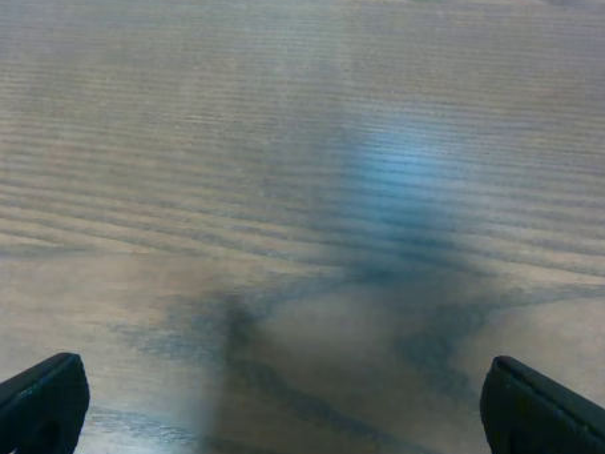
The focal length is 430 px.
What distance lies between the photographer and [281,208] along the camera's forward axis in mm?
209

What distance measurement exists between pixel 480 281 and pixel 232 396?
4.64 inches

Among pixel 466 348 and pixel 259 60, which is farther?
pixel 259 60

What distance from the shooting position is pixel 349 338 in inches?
7.24

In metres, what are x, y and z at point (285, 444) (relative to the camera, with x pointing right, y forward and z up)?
(-0.007, 0.167, -0.084)

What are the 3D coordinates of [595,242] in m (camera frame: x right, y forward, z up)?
(0.134, 0.203, -0.007)

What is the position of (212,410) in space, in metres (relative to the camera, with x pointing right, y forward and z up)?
(-0.036, 0.171, -0.074)

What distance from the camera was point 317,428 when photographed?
16.9cm

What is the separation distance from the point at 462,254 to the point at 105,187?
176mm

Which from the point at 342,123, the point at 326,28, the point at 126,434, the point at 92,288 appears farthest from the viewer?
the point at 326,28

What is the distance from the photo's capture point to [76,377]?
0.299 feet

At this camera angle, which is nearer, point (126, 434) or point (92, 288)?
point (126, 434)

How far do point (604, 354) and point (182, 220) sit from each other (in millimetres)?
191

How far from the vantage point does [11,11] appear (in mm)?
270

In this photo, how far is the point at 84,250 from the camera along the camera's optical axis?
0.199 m

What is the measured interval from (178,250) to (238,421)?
0.260ft

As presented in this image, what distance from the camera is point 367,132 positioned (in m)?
0.228

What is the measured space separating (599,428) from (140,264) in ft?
0.583

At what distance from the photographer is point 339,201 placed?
211mm

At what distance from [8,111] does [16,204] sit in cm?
6.4

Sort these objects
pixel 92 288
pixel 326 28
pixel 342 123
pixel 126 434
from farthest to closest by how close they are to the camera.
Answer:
1. pixel 326 28
2. pixel 342 123
3. pixel 92 288
4. pixel 126 434

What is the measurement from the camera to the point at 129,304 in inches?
7.43

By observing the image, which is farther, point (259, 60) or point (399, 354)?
point (259, 60)
